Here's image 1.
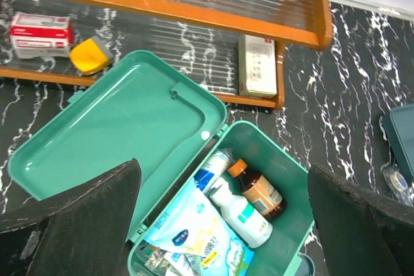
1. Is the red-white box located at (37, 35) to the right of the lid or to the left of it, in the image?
Left
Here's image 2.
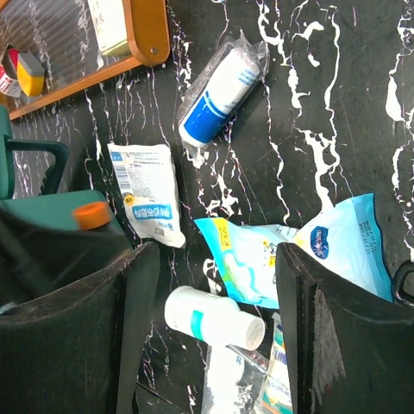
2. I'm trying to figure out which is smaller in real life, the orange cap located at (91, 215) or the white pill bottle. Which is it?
The orange cap
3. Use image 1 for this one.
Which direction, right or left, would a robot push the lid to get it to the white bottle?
Right
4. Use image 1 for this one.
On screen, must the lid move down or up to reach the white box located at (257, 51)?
Up
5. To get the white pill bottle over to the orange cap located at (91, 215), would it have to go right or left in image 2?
Left
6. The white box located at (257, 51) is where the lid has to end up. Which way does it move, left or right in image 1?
Right
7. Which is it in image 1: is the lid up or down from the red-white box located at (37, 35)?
Down
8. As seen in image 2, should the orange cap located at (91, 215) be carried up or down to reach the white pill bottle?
Down
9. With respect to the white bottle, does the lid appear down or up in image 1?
Up
